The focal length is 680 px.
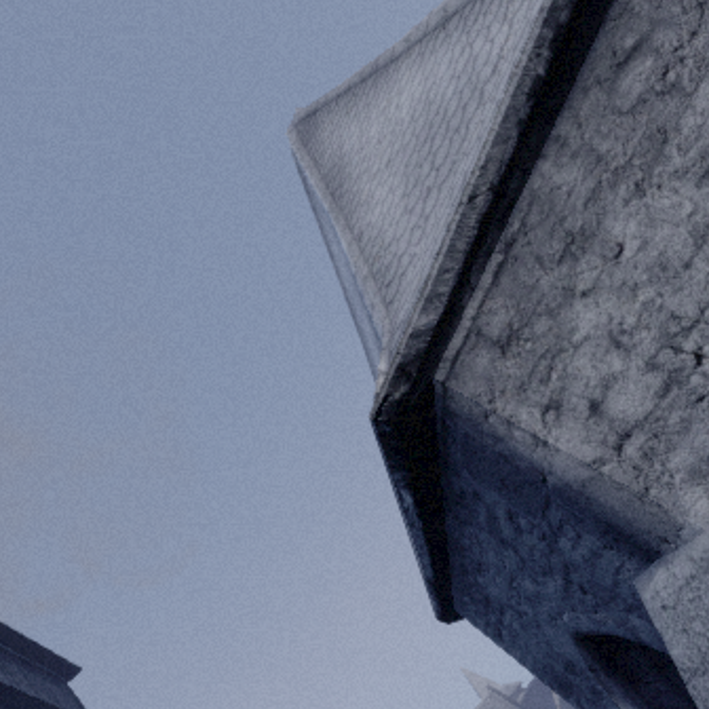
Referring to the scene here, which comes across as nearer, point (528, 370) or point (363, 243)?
point (528, 370)

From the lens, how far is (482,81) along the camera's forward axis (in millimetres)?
3993

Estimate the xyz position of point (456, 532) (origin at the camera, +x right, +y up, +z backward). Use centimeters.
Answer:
(68, -117, -421)

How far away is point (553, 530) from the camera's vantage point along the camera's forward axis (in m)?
3.32

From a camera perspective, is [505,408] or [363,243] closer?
[505,408]

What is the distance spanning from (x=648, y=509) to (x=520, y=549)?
114 cm

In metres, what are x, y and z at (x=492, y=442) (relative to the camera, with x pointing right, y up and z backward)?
(0.70, -0.45, -3.28)

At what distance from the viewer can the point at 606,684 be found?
4005 mm

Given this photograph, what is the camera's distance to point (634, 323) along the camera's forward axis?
2802 millimetres

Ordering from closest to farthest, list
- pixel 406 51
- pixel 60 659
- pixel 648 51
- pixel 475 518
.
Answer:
pixel 648 51 → pixel 475 518 → pixel 406 51 → pixel 60 659

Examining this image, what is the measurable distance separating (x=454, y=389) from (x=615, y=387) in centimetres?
77

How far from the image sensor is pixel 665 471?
2.66 meters

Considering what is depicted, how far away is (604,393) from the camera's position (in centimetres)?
283

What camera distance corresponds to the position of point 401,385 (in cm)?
338

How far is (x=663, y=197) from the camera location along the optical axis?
281cm

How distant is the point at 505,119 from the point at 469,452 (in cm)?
159

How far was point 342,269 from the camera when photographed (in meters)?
6.41

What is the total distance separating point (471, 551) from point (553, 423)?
1.61 m

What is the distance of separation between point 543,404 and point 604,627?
1503mm

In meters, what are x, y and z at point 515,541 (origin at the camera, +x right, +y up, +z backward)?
(0.93, -1.08, -3.69)

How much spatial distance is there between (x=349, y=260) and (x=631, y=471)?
3.02 m

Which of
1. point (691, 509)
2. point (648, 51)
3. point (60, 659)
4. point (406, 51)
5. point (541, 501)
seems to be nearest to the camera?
point (691, 509)

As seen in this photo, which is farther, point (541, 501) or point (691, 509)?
point (541, 501)
